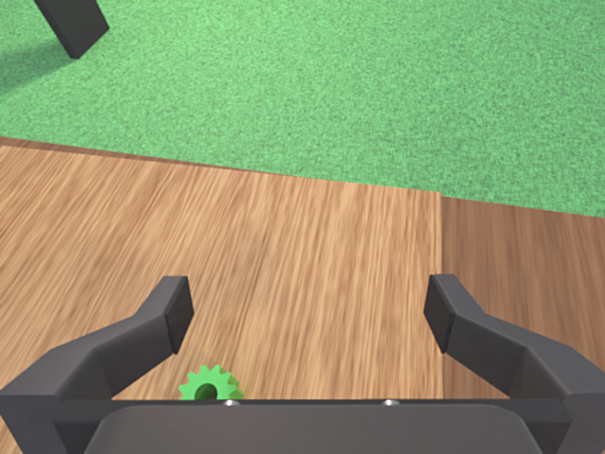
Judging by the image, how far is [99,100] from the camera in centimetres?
147.8

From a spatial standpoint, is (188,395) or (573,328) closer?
(188,395)

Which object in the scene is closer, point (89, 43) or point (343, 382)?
point (343, 382)

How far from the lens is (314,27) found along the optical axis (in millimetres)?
1680

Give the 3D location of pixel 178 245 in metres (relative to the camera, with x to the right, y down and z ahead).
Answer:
(-0.084, 0.012, 0.243)

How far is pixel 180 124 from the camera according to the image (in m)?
1.36

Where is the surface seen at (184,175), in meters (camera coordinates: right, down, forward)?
(-0.092, -0.040, 0.280)

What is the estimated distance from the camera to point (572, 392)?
8.2 cm

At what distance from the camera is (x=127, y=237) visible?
0.25 m

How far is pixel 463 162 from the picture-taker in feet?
3.77

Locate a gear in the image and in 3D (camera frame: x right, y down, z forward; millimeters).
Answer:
(207, 384), at (-47, 77, 176)

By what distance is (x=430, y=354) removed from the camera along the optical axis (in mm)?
192

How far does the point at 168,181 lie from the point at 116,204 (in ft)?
0.14

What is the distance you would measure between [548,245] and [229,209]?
8.28 inches

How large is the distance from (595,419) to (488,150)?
124.2 cm

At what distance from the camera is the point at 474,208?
0.802 ft

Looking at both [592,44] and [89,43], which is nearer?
[592,44]

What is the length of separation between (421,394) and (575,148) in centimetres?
130.2
